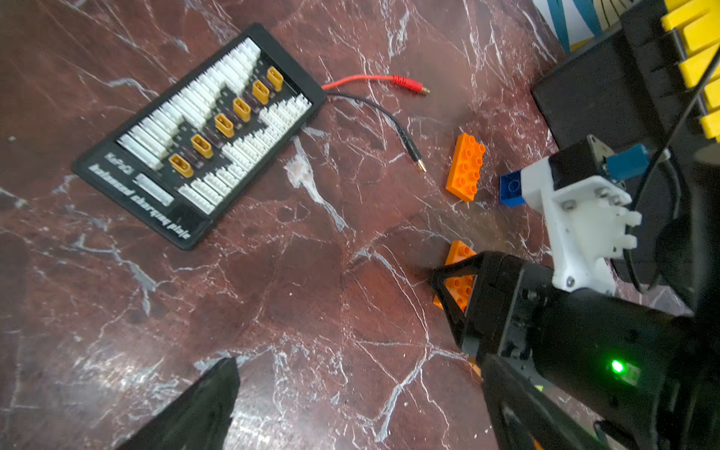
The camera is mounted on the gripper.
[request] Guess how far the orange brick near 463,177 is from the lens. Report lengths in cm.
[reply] Its depth is about 26.4 cm.
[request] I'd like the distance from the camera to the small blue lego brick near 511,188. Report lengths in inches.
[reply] The camera is 11.5 in from the small blue lego brick near 511,188.
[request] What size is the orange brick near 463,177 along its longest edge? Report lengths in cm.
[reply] Best guess, 6.6 cm.
